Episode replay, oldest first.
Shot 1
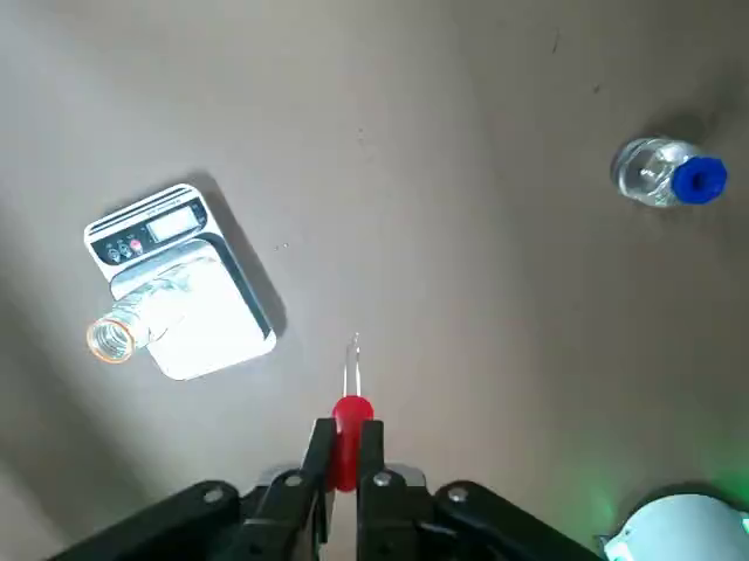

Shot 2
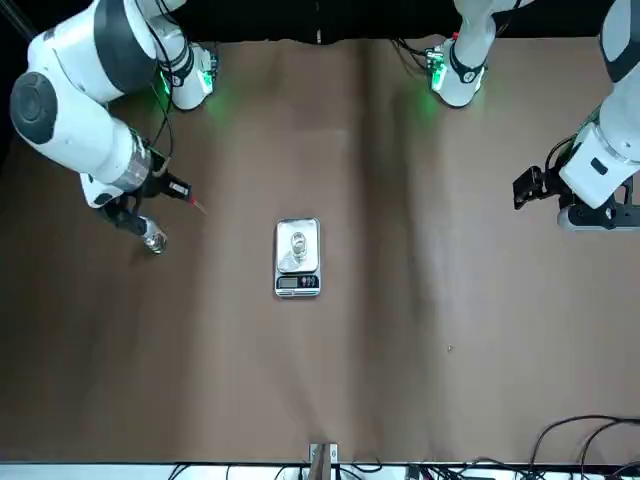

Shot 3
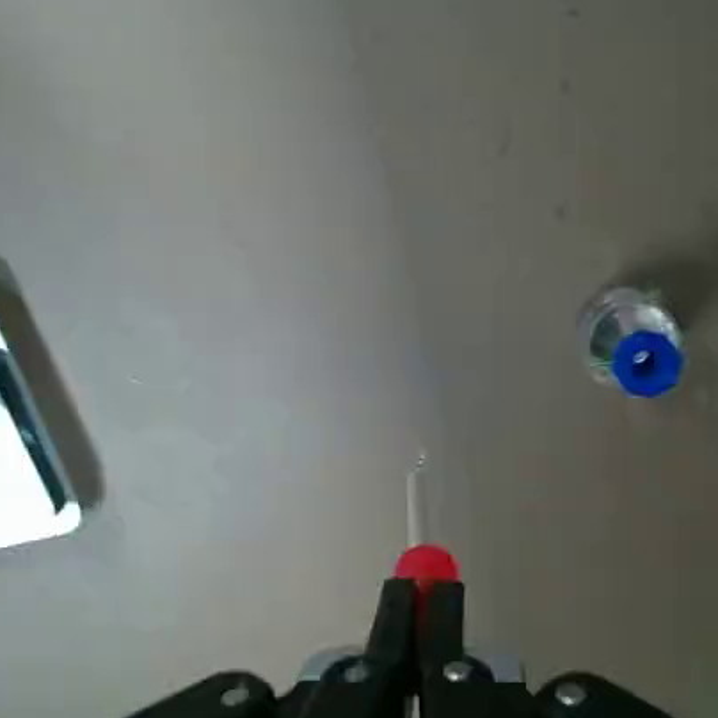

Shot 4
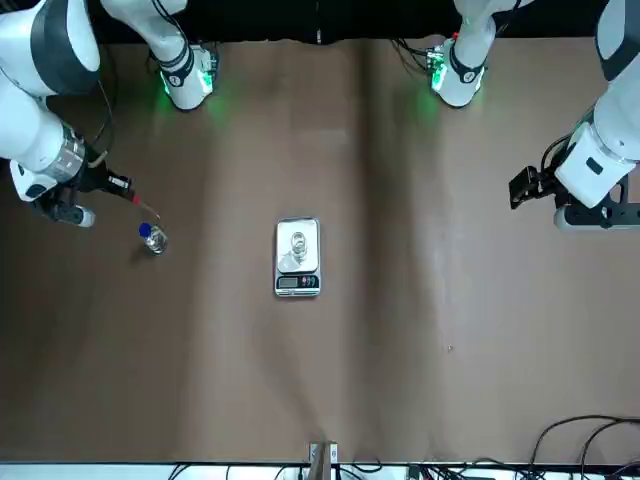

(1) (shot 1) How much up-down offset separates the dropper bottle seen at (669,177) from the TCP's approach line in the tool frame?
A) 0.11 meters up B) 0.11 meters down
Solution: A)
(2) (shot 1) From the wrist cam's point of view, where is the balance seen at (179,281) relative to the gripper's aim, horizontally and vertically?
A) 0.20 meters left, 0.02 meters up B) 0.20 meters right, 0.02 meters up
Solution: A)
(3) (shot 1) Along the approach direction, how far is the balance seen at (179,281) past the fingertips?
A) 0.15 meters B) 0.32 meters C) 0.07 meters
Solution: B)
